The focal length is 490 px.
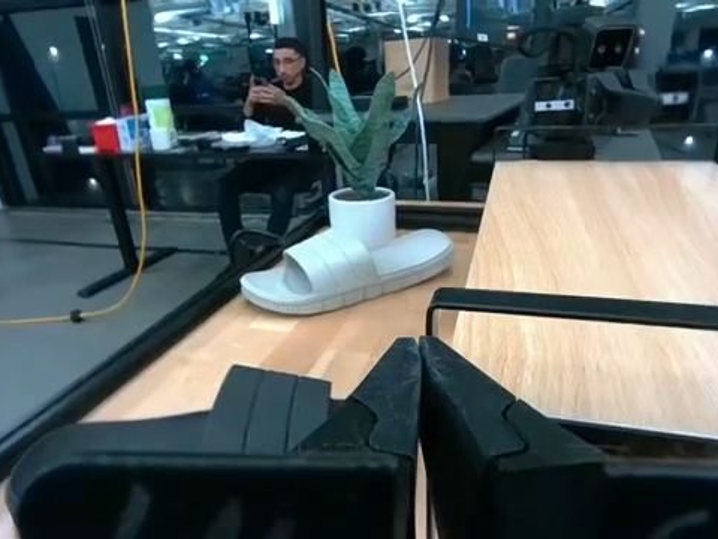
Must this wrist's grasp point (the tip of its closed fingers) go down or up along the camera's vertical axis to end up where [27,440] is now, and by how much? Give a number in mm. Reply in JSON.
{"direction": "down", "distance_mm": 98}

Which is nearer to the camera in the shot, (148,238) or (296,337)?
(296,337)

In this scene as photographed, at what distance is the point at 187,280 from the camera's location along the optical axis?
117.58 inches

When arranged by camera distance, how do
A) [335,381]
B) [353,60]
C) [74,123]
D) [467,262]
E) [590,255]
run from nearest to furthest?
[590,255]
[335,381]
[467,262]
[353,60]
[74,123]

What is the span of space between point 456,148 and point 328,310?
25.84 inches

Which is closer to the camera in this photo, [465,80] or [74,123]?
[465,80]

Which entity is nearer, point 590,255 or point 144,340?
point 590,255

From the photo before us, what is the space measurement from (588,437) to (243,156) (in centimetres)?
220.4

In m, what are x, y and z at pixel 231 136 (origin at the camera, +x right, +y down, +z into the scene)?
(-0.596, -0.618, 2.285)

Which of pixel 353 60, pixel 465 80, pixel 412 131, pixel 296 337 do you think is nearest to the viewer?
pixel 296 337

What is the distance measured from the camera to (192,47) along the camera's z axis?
3.628 metres

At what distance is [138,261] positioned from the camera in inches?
125.33

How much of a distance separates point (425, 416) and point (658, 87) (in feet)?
1.924

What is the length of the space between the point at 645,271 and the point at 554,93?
36.5cm

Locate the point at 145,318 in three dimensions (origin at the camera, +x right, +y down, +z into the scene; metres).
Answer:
(-1.109, 0.254, 2.548)

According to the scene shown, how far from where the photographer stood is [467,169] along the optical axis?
1.060m

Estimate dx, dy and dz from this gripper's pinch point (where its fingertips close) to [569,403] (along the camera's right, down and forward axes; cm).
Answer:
(4.7, 1.8, 2.7)

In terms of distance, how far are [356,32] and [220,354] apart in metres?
3.269

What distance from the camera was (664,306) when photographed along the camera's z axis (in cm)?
17.3

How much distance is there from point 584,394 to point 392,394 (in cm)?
9.0

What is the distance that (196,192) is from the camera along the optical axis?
3.879 m

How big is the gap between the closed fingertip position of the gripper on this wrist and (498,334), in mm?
74

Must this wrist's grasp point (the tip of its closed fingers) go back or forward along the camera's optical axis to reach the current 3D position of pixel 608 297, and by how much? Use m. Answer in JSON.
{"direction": "forward", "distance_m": 0.087}

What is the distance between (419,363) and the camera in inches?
3.47

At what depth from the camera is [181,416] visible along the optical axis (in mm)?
334

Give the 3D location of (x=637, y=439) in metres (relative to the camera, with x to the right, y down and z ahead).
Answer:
(0.074, 0.045, 0.125)

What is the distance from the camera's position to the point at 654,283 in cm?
20.5
